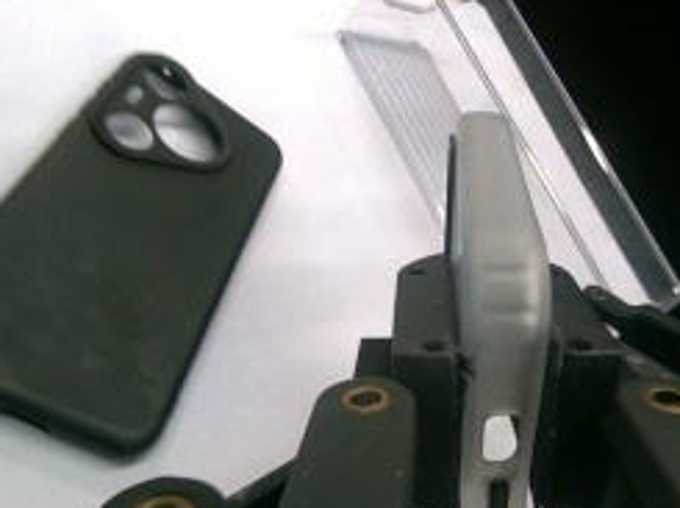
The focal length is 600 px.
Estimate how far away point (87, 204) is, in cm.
21.0
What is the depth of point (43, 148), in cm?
21.9
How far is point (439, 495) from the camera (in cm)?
8.7
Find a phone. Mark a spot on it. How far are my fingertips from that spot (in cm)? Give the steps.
Where the fingertips would meet: at (470, 310), depth: about 11.2 cm
Phone: at (51, 328), depth: about 18.4 cm
Ahead = object depth - fingertip depth = 18.4 - 11.2 = 7.2 cm
Right of the fingertips: about -12.2 cm
Down from the fingertips: about 0.7 cm
Total distance = sqrt(ahead^2 + right^2 + down^2) = sqrt(7.2^2 + (-12.2)^2 + 0.7^2) = 14.2 cm
